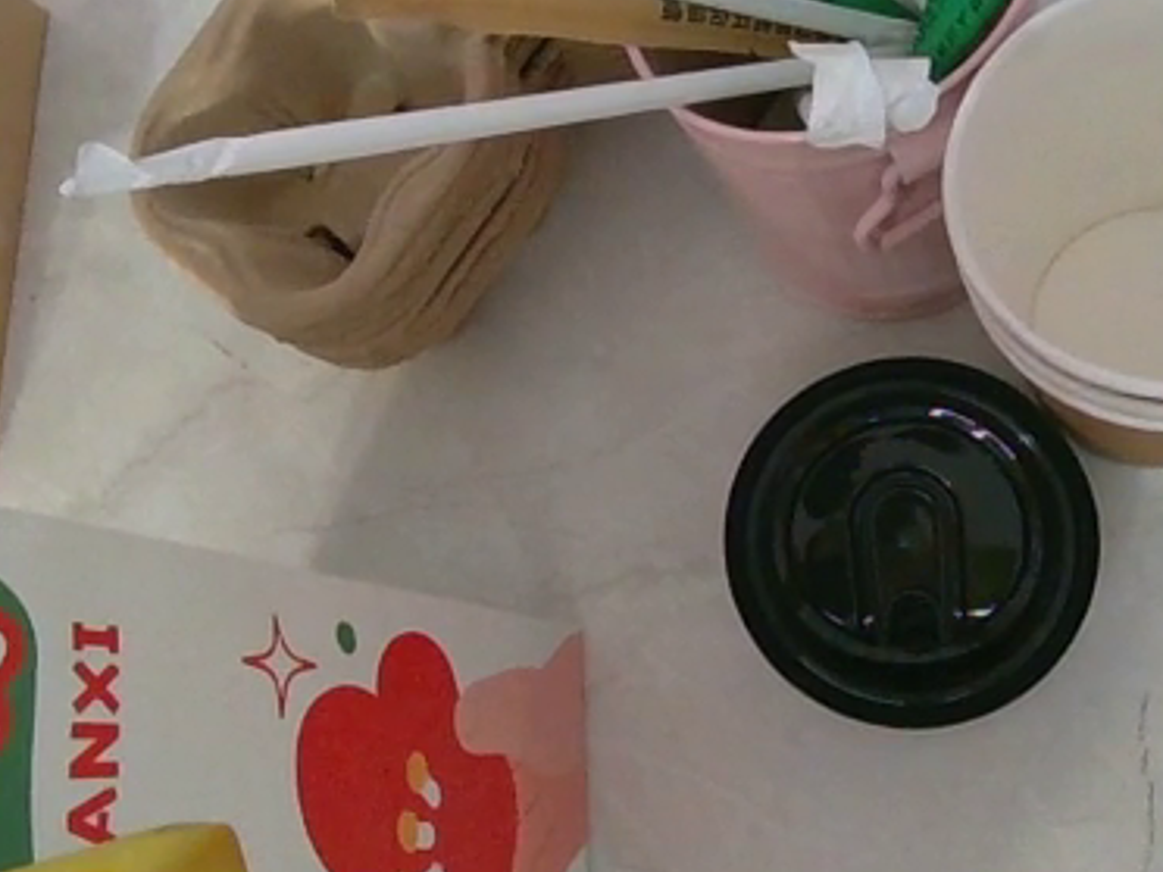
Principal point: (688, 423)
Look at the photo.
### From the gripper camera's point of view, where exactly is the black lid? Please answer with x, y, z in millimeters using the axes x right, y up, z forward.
(56, -27, 315)

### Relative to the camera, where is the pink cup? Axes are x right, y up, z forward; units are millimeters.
(37, 49, 292)

